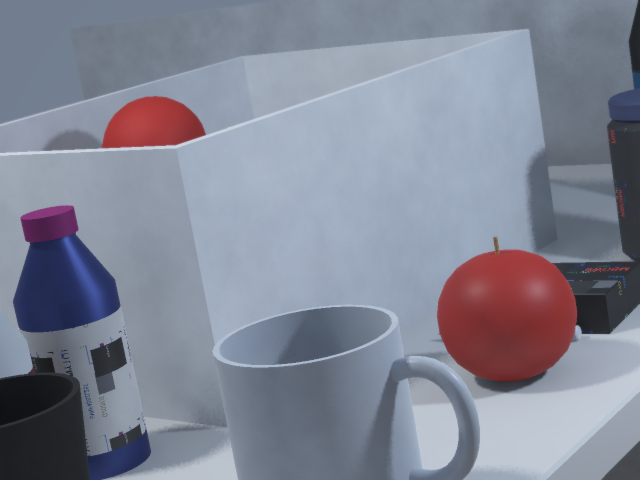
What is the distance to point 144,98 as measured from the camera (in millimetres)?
1056

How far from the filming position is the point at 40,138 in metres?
1.098

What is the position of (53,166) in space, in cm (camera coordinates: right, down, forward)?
(-16.4, -4.5, 87.2)

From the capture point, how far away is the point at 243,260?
84.7cm

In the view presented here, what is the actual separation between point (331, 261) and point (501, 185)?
0.212 meters

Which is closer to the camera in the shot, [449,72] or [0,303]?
[0,303]

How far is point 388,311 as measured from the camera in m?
0.682

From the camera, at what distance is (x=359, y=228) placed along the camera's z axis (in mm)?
935

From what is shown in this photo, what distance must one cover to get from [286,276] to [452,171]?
196 mm

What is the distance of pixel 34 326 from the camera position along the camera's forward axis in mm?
778

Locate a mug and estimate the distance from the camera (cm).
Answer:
(333,398), 63.0 cm

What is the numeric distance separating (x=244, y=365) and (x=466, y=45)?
556 millimetres

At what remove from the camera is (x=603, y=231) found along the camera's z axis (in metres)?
1.137

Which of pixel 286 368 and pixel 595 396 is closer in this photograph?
pixel 286 368

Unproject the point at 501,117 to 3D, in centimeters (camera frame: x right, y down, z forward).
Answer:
(13.7, -9.2, 107.0)

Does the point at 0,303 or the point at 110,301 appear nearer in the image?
the point at 110,301

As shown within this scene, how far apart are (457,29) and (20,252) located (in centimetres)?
69.2

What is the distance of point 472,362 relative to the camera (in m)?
0.816
